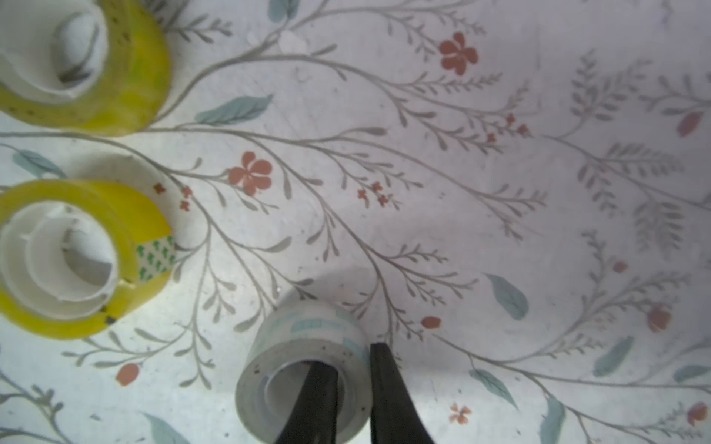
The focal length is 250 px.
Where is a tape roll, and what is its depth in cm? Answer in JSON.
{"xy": [87, 250], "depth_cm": 9.4}
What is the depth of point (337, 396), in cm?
8.4
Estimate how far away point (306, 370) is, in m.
0.095
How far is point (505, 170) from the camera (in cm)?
10.2
